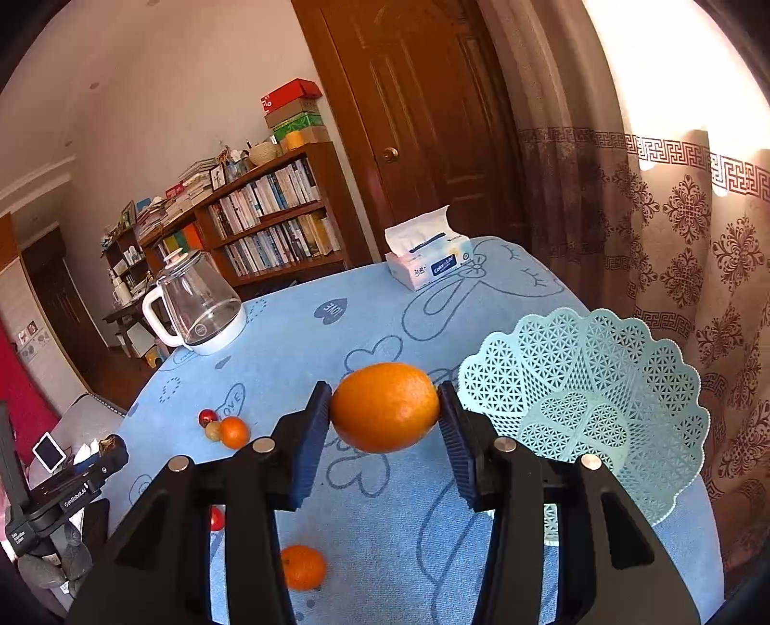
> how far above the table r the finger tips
around 13.6 cm
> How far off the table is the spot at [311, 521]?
around 0.0 cm
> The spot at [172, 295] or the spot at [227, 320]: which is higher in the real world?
the spot at [172, 295]
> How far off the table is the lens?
around 23.3 cm
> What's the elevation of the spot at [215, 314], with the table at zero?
around 6.0 cm
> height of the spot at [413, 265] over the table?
around 4.0 cm
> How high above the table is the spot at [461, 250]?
around 3.0 cm
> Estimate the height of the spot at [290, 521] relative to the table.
around 0.0 cm
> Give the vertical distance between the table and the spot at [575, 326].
around 4.3 cm
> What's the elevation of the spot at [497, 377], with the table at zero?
around 2.8 cm
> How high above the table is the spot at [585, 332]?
around 3.8 cm
